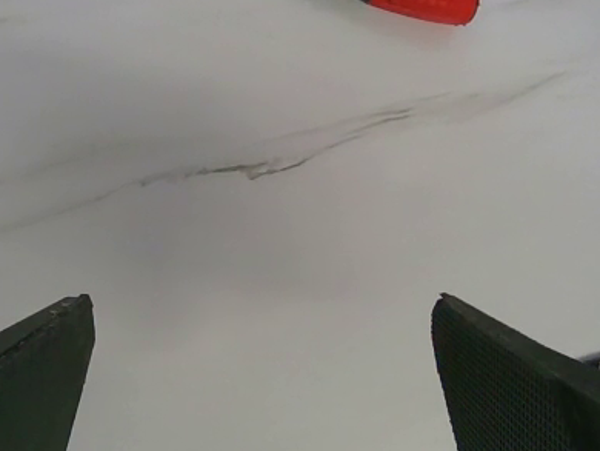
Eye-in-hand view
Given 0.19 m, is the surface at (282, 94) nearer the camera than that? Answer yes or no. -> no
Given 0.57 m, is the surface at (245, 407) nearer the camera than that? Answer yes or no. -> yes
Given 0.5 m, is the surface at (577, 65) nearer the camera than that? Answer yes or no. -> yes
